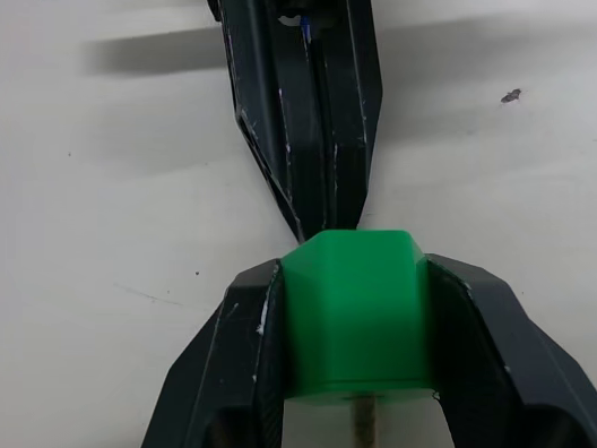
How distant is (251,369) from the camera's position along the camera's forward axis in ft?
0.200

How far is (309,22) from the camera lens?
10.1 cm

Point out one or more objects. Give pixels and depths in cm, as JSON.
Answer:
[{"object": "green block", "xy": [355, 309], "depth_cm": 7.6}]

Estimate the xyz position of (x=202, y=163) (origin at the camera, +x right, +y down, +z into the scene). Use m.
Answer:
(-0.026, -0.016, 0.120)

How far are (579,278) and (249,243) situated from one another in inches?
3.27

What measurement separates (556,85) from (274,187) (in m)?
0.098

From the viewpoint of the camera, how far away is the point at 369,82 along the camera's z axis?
0.332ft

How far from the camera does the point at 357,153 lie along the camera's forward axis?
0.320 feet

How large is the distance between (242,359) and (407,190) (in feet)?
0.231

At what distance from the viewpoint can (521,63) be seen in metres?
0.136

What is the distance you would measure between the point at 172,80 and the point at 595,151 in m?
0.124

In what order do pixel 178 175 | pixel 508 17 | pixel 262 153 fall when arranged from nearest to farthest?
pixel 262 153 → pixel 178 175 → pixel 508 17

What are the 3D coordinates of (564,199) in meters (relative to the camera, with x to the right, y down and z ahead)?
(0.072, -0.007, 0.117)

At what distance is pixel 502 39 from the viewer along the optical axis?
0.139 meters

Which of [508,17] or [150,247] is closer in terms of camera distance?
[150,247]

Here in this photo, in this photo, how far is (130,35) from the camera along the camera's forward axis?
137mm

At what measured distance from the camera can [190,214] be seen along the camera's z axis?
115mm

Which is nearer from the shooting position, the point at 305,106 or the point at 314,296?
the point at 314,296
